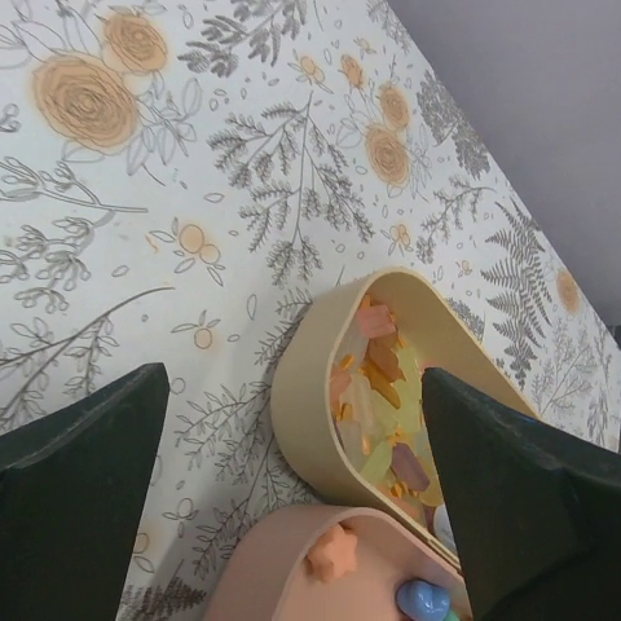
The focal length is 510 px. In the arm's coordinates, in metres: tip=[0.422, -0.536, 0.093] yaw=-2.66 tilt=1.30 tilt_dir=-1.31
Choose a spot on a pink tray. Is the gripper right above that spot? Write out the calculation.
Pink tray: pixel (269, 582)
Going straight down, the gripper lands at: (189, 404)
Error right in the image: about 0.013 m
Error up in the image: about -0.059 m
Image right, in the arm's axes = (cos(yaw), sin(yaw)) = (cos(-2.66), sin(-2.66)) = (-0.886, -0.463)
Image up, in the arm's axes = (-sin(yaw), cos(yaw)) = (0.463, -0.886)
Move = error right * image right + error up * image up = 0.013 * (-0.886, -0.463) + (-0.059) * (0.463, -0.886) = (-0.039, 0.046) m
Goal = tip + move = (0.422, -0.536) + (-0.039, 0.046) = (0.383, -0.490) m
Length of the move = sqrt((-0.039)^2 + 0.046^2) = 0.060 m
Lined up (within 0.02 m)? 0.060 >= 0.02, so no
